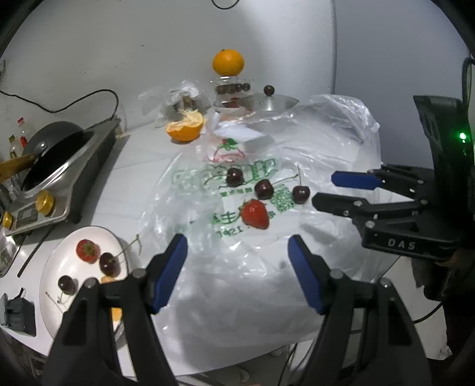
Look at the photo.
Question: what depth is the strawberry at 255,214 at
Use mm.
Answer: ~218mm

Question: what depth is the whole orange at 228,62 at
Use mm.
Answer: ~425mm

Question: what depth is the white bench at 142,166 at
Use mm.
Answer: ~364mm

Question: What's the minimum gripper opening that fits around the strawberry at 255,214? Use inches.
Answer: ~1.4in

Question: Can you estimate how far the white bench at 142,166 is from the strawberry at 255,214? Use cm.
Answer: ~28.5cm

